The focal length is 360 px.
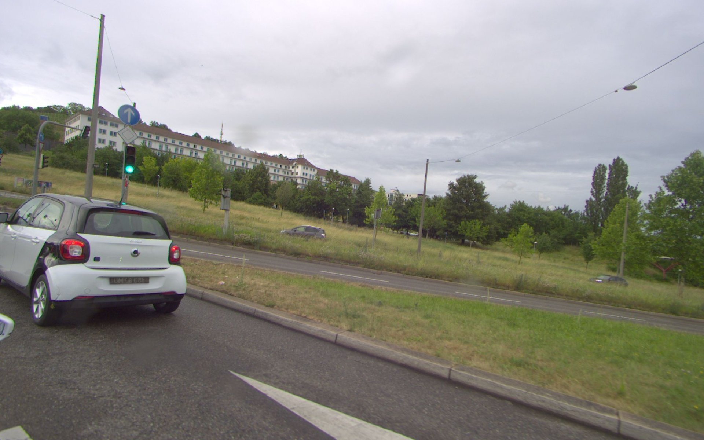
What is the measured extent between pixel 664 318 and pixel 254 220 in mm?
41470

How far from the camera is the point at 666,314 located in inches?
810

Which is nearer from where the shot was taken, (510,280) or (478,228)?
(510,280)

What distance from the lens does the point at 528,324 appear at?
824 cm

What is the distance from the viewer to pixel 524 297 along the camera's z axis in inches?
754

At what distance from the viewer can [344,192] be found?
255 feet

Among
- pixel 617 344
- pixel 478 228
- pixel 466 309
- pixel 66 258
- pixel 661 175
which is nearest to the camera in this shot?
pixel 66 258

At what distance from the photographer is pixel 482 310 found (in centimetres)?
983

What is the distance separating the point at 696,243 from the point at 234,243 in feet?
94.4

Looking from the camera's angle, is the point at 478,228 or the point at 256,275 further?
the point at 478,228

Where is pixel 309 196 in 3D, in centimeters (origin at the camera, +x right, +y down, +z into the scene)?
(-969, -707, 7992)

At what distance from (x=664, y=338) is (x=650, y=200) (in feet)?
74.1

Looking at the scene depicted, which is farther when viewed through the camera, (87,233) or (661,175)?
(661,175)

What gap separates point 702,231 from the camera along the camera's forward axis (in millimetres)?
24301

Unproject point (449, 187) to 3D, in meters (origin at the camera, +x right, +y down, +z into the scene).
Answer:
(20.39, -8.65, 76.82)

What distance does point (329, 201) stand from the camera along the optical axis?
7770 centimetres

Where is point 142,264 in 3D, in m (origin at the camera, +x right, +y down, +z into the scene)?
(-2.71, 0.43, 4.66)

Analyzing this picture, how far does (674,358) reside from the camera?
642 centimetres

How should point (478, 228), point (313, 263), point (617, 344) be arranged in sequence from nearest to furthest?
point (617, 344)
point (313, 263)
point (478, 228)

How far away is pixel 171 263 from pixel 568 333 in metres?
7.49

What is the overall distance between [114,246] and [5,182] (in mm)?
51301

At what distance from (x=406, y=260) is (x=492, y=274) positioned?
4983 mm

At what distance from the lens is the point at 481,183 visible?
76299 millimetres
